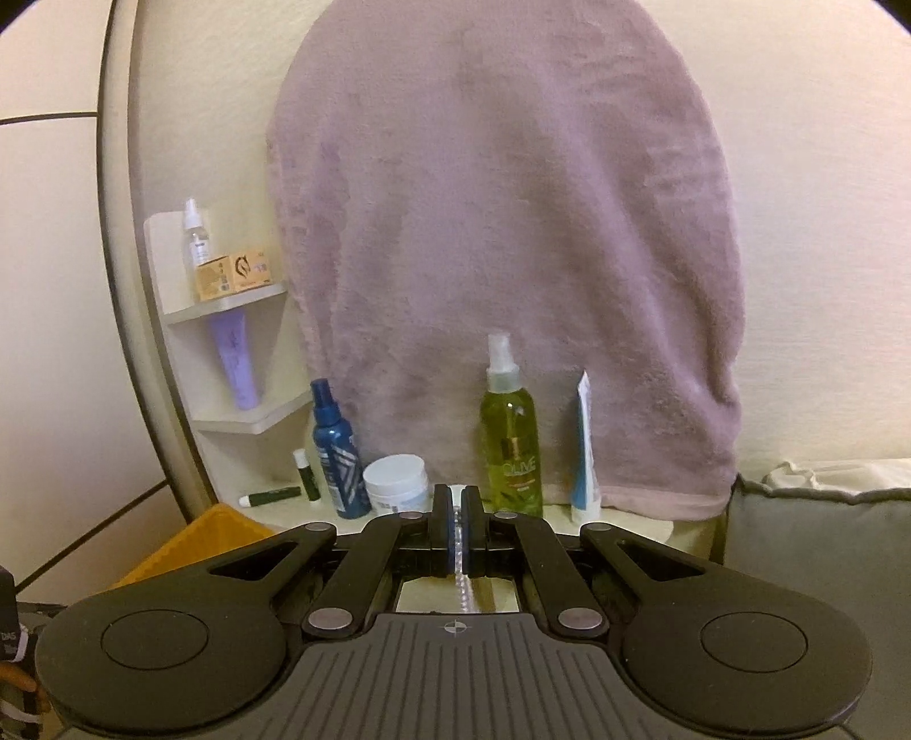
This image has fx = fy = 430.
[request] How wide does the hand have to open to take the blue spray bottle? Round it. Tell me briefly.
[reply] The blue spray bottle: about 4cm.
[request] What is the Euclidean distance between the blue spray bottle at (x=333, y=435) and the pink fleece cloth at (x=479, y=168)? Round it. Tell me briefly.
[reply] The distance is about 29cm.
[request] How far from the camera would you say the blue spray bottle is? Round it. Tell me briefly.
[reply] It's about 42cm away.
